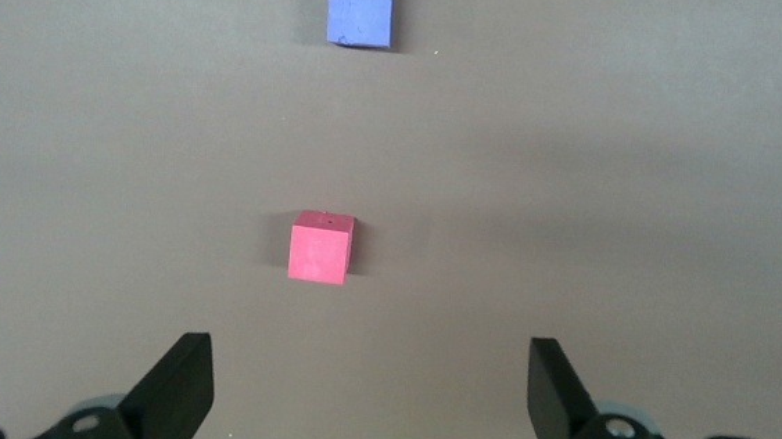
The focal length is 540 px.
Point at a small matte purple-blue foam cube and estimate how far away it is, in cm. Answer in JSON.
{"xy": [359, 6], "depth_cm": 51.8}
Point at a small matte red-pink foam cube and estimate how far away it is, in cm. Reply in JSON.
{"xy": [322, 234], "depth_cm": 56.3}
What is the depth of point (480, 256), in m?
0.63
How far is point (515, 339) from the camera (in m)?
0.65
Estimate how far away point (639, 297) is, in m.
0.64
